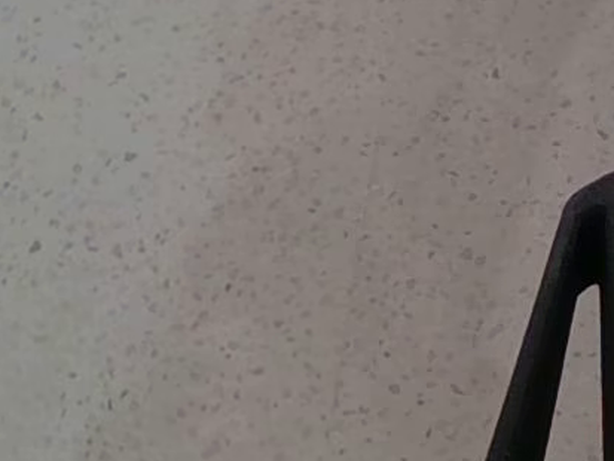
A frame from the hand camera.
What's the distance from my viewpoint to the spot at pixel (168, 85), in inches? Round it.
About 14 inches from the camera.
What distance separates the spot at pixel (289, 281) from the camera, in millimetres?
About 305 millimetres from the camera.
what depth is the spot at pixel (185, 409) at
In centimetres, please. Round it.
Depth: 29 centimetres.
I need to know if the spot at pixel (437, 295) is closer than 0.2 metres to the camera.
No.
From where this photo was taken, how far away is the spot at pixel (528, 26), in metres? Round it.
Roughly 0.33 metres from the viewpoint.
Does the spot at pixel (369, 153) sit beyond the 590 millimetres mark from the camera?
No.
